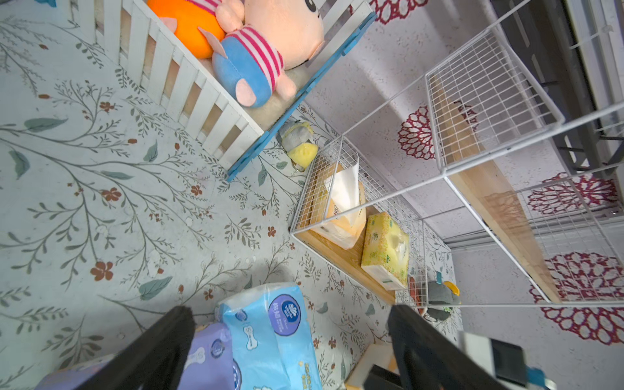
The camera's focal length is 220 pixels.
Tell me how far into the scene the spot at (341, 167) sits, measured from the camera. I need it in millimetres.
approximately 404 mm
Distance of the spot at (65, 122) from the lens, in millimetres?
approximately 234 mm
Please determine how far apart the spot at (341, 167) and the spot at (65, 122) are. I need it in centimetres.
approximately 37.4 cm
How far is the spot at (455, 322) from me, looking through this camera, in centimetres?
approximately 65.8 cm
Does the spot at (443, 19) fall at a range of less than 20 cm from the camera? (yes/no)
no
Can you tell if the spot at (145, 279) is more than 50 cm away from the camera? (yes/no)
no
